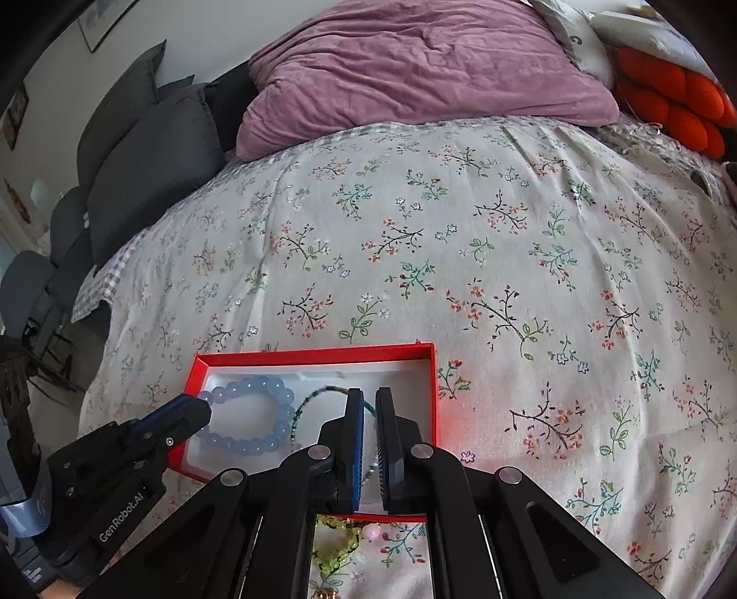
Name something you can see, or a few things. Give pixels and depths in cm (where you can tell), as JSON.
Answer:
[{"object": "pink bead", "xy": [372, 532], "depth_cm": 14.3}, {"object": "blue bracelet", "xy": [272, 387]}, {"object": "yellow-green bead string", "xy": [334, 542]}, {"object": "green bracelet", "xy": [313, 399]}]

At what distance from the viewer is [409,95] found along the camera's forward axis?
37.6 centimetres

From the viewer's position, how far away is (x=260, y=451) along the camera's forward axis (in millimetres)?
153

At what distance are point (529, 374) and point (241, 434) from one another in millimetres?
199

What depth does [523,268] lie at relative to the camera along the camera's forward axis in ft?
0.695

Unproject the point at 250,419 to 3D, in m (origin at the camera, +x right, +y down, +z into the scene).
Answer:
(-0.081, 0.064, 0.172)

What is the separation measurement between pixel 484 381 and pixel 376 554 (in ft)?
0.447

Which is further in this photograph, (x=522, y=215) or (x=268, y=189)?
(x=268, y=189)

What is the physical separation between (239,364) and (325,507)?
15.6 cm

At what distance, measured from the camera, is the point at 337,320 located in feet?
0.784

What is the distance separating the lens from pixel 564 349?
17.2 cm

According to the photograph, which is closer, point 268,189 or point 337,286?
point 337,286

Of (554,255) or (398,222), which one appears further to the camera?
(398,222)

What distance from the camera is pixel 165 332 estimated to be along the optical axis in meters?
0.301

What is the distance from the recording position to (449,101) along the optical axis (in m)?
0.366

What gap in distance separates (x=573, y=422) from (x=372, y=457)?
0.429 ft

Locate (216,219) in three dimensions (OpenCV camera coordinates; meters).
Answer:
(-0.232, -0.159, 0.365)

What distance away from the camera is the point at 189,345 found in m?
0.276
